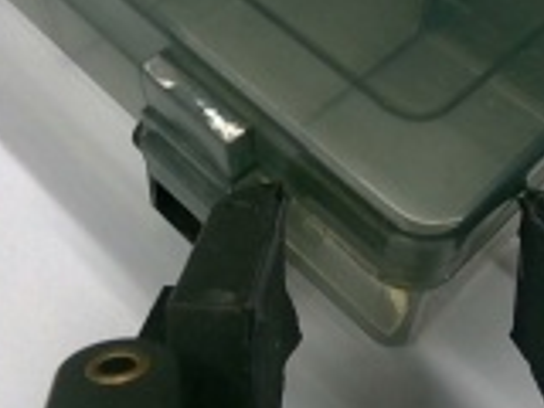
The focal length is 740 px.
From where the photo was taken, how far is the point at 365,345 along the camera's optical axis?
130 millimetres

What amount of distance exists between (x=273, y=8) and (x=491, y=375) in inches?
2.82

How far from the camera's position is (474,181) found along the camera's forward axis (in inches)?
3.70

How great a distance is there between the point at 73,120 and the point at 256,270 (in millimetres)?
97

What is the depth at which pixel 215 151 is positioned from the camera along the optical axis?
92 millimetres

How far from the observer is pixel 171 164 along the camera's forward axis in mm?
103

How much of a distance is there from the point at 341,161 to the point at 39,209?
2.96 inches

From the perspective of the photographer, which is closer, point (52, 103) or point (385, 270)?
point (385, 270)

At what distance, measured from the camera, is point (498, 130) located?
98mm

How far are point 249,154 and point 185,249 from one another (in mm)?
54

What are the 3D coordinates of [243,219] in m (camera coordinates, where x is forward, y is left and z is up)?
(0.085, 0.003, -0.002)

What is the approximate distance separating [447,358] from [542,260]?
0.159 ft

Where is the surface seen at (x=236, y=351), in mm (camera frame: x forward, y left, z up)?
(67, 3, -13)

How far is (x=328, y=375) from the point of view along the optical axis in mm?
127

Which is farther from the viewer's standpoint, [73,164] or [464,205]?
[73,164]

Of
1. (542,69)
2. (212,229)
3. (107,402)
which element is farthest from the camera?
(542,69)

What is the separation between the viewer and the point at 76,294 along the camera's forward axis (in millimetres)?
138

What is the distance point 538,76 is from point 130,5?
0.200 ft

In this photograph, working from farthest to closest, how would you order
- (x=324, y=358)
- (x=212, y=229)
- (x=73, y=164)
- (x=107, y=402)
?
(x=73, y=164)
(x=324, y=358)
(x=212, y=229)
(x=107, y=402)

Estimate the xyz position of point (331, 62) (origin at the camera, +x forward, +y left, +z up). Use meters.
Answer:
(0.104, -0.009, 0.020)

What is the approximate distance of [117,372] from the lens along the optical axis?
0.067 meters

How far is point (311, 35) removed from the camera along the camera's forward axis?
0.107m

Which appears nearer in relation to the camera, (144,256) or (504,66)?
(504,66)
